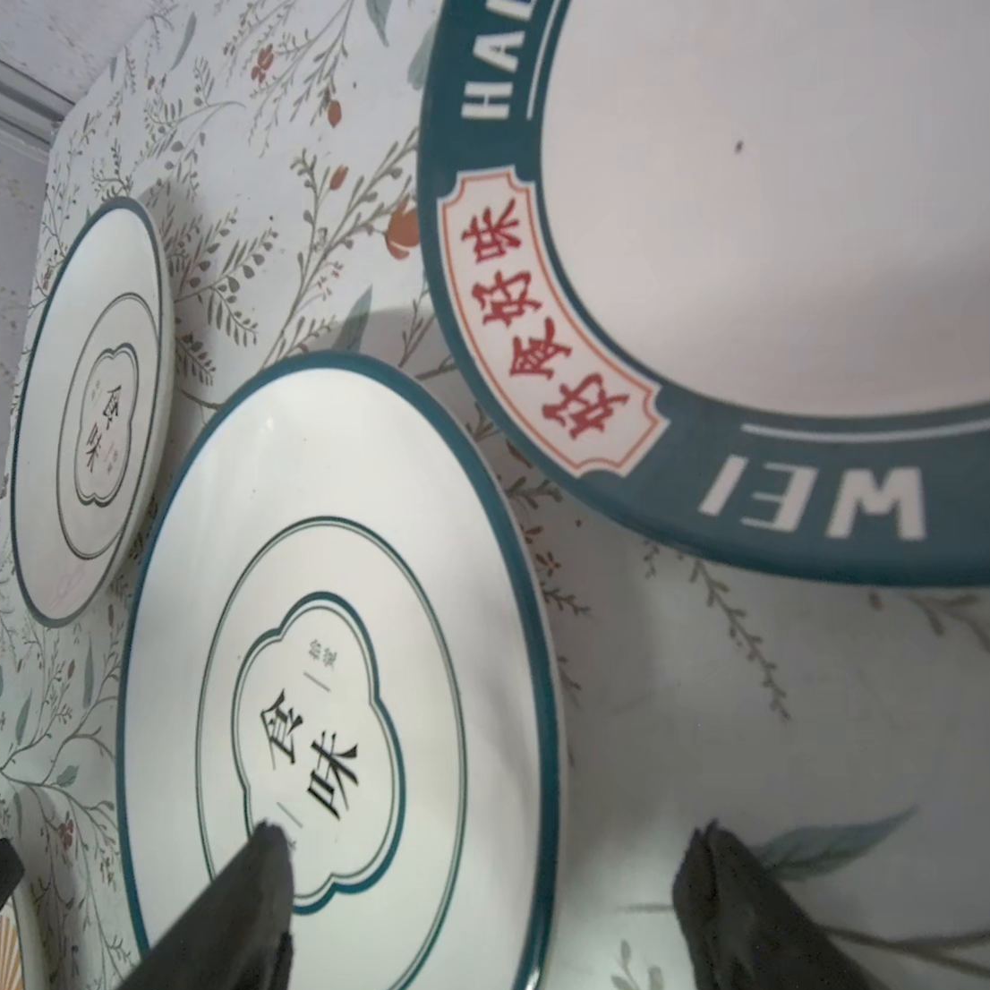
Q1. Hey, is the glossy round teal-rimmed plate at column 899, row 293 within 3.3 inches of your fingertips right now?
(1) Yes (2) No
A1. 2

